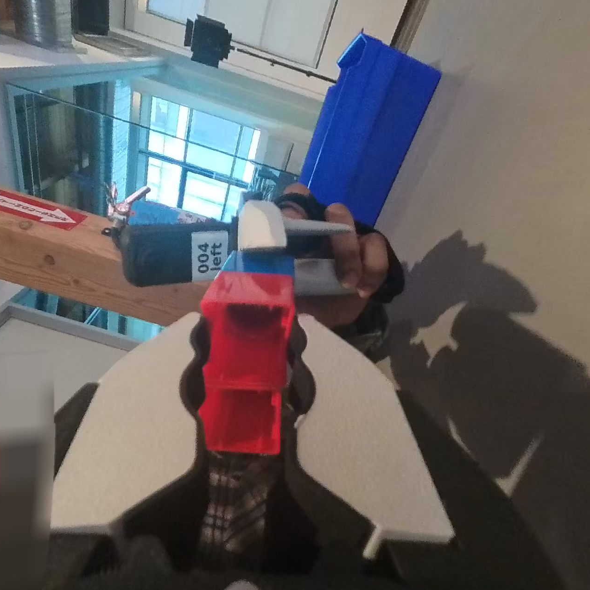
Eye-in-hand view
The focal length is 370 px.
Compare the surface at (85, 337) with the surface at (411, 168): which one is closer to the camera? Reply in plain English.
Between the surface at (411, 168) and the surface at (85, 337), the nearer to the camera turns out to be the surface at (411, 168).

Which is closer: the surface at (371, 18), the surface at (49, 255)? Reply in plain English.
Looking at the surface at (371, 18) and the surface at (49, 255), what sits nearer the lens is the surface at (49, 255).

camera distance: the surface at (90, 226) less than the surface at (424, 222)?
nope

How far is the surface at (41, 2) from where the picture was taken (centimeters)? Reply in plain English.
The camera is separated from the surface at (41, 2) by 267.4 cm.

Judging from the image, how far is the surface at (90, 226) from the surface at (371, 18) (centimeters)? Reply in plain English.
The surface at (90, 226) and the surface at (371, 18) are 470.4 cm apart.

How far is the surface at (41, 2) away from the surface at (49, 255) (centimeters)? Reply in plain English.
A straight line from the surface at (41, 2) to the surface at (49, 255) would be 287.6 cm long.

